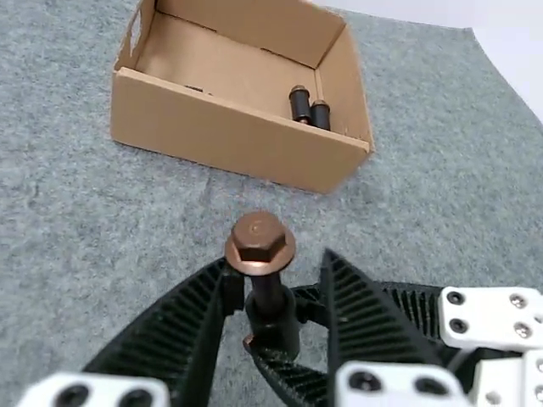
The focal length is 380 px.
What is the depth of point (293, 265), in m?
0.280
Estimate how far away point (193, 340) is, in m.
0.092
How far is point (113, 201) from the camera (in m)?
0.269
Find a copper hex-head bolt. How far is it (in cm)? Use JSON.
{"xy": [260, 240], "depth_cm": 11.2}
